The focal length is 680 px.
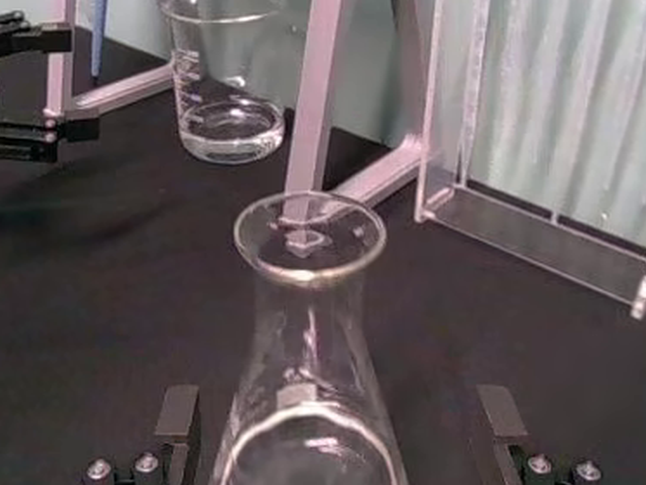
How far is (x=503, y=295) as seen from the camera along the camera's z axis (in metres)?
0.409

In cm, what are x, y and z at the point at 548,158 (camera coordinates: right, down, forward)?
(15.5, -5.8, 47.0)

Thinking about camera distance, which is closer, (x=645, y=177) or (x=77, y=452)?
(x=77, y=452)

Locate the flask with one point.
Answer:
(307,381)

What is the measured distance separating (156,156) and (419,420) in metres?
0.315

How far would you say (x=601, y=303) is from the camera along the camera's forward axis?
404mm

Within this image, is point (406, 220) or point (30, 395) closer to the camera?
point (30, 395)

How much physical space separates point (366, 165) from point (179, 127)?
0.153 metres

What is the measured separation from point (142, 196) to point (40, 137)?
0.148m

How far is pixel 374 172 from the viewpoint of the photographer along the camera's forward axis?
0.499 meters

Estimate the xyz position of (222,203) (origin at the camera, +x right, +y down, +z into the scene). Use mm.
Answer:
(-72, -28, 487)

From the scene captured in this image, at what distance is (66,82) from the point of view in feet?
1.868

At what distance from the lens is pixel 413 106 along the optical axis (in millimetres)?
501

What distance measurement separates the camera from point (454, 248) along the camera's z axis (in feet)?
1.469

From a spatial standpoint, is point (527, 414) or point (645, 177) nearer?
point (527, 414)

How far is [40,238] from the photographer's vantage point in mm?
449

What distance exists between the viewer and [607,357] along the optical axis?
1.215 feet

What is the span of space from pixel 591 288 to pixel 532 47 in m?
0.156
